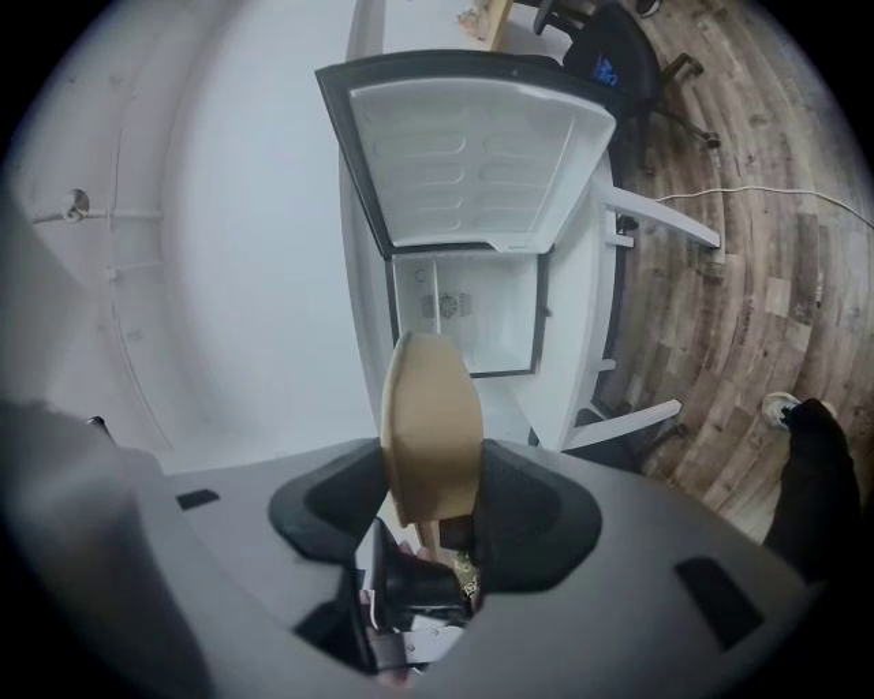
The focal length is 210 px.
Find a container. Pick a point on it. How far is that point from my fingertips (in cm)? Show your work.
Where the fingertips would meet: pixel (424, 443), depth ≈ 10.7 cm
Container: pixel (430, 444), depth ≈ 8.8 cm
Forward = object depth − fingertip depth = 8.8 − 10.7 = -1.9 cm
Right of the fingertips ≈ 0.4 cm
Down from the fingertips ≈ -0.9 cm
Total distance = √(forward² + right² + down²) = √((-1.9)² + 0.4² + (-0.9)²) = 2.1 cm
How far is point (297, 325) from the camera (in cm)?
90.3
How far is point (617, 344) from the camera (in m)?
1.040
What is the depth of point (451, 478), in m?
0.090
